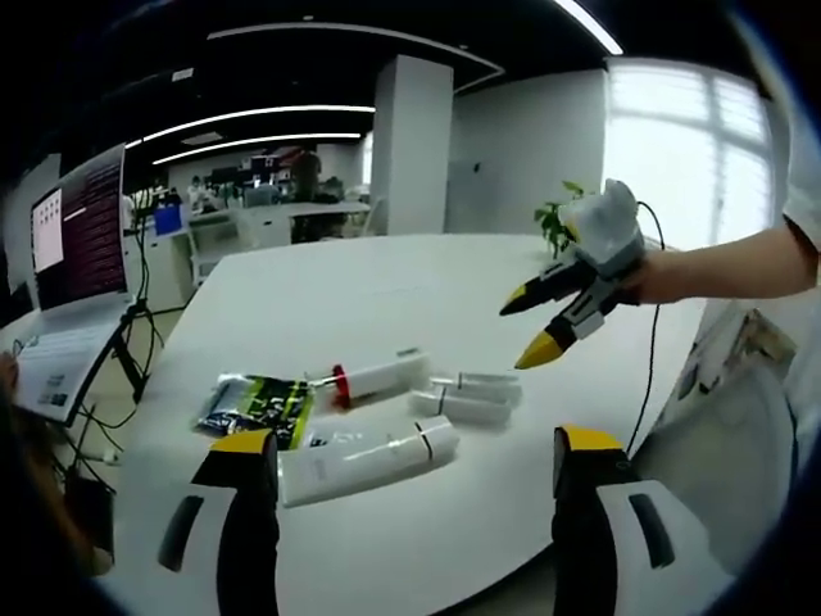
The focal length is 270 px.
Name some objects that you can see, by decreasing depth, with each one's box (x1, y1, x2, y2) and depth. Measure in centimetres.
- green potted plant: [534, 181, 585, 258], 97.0 cm
- white tube: [346, 349, 427, 399], 35.2 cm
- white tube: [430, 372, 522, 406], 32.8 cm
- white tube with red cap: [307, 348, 430, 409], 31.4 cm
- white tube: [409, 386, 512, 425], 30.8 cm
- black and green packet: [198, 373, 313, 450], 28.9 cm
- white tube: [278, 417, 459, 507], 21.5 cm

